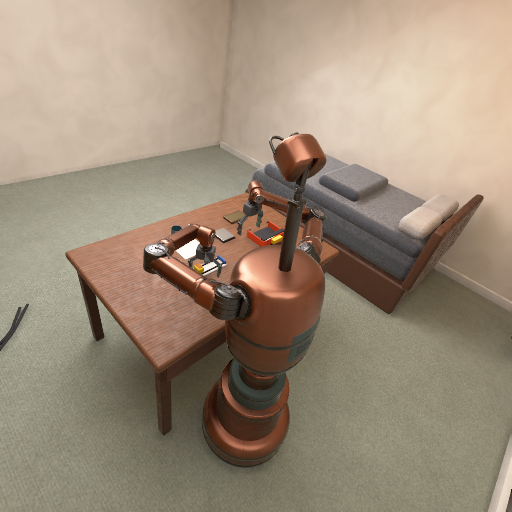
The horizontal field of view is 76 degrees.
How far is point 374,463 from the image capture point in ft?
6.434

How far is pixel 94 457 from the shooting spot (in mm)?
1759

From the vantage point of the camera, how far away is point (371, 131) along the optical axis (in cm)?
370.9

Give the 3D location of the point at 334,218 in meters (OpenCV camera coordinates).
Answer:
(0.737, -0.352, 3.041)

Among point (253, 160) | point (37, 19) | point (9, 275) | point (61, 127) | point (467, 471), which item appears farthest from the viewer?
point (253, 160)

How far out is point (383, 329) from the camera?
9.270ft

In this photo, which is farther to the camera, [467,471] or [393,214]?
[393,214]

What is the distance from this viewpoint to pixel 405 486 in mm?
1890

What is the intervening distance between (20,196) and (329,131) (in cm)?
363.3

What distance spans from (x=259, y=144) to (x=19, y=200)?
3.189 m

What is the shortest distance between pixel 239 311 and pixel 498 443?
7.358 feet

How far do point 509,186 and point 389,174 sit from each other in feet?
3.721

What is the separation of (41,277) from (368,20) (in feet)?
13.004

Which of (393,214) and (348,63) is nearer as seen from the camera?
(393,214)

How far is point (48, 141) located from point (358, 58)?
3.590m

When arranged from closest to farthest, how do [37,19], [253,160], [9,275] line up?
[9,275] → [37,19] → [253,160]

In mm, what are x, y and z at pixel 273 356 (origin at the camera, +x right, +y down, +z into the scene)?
(68, 392, 1262)

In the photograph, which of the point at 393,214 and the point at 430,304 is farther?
the point at 430,304

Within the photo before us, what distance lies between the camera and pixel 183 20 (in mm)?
4042

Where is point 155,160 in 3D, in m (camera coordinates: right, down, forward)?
(-1.455, -1.383, 4.692)

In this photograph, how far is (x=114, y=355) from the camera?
7.346 ft

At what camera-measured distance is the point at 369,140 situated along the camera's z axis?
3.763m

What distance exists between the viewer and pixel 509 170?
2.963 m
